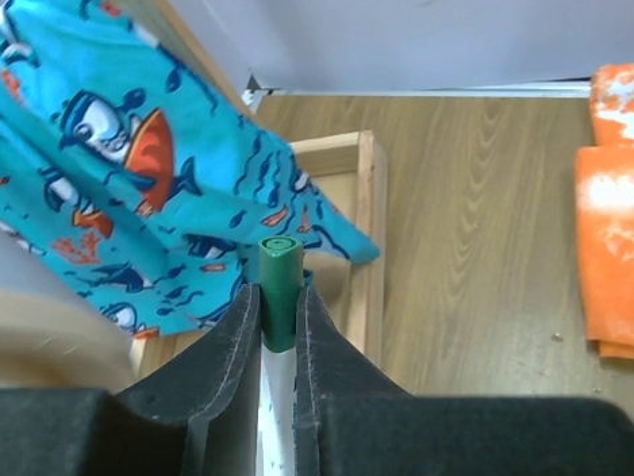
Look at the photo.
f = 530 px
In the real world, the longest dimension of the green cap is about 30 mm.
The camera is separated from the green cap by 132 mm.
